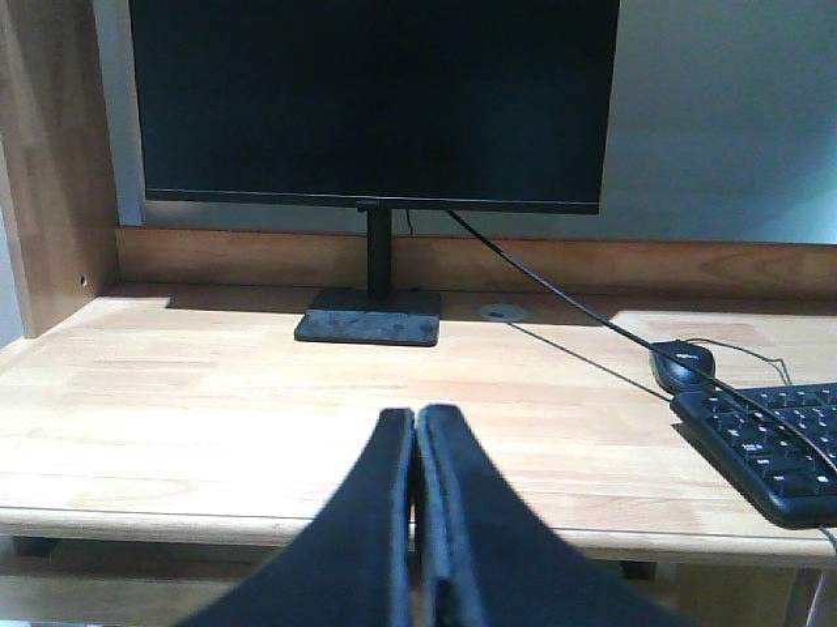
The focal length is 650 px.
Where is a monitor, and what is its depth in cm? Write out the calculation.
Position in the image: (372, 105)
Edge pixels: (144, 173), (602, 173)
Size in the image = 602 − 144 = 458 px
True size ≈ 53.2 cm
Depth = focal length × true size ÷ size in the image = 650 × 53.2 ÷ 458 = 75.5 cm
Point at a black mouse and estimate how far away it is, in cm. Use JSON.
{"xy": [685, 355], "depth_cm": 67.2}
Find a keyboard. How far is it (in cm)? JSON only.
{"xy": [773, 451], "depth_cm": 51.7}
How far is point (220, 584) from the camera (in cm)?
49.9
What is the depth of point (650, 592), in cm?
49.3
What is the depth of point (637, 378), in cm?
70.0
